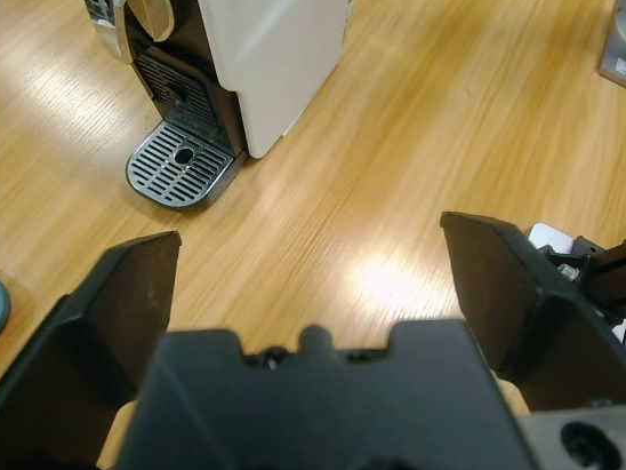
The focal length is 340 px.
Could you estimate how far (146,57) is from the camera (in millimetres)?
249

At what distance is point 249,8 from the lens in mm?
222

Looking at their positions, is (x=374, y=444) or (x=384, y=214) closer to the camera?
(x=374, y=444)

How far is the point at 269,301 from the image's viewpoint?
0.30 m

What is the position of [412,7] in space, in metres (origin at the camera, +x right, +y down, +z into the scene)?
(0.130, -0.295, 0.463)

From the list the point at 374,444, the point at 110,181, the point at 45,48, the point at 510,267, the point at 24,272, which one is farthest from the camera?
the point at 45,48

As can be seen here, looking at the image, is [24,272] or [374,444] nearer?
[374,444]

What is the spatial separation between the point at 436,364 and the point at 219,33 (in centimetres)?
22.4

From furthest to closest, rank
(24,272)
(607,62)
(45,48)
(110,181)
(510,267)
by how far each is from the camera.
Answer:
(607,62) > (45,48) > (110,181) > (24,272) > (510,267)

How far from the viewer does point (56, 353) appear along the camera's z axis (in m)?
0.07

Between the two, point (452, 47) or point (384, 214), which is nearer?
point (384, 214)

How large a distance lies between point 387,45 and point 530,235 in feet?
0.92

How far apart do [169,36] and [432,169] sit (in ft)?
0.89

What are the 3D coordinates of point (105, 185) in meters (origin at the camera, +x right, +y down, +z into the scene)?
(-0.204, -0.048, 0.333)

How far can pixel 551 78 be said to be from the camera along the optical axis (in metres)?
0.43

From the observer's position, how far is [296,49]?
301 mm

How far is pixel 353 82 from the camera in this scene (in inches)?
16.02

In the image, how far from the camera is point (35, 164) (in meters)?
0.34

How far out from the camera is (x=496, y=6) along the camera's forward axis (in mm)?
478

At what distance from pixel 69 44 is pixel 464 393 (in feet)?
1.72

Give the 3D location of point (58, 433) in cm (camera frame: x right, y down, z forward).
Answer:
(-5.2, 4.0, 6.5)

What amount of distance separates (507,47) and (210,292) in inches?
18.44

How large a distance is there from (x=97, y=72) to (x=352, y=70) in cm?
28.8
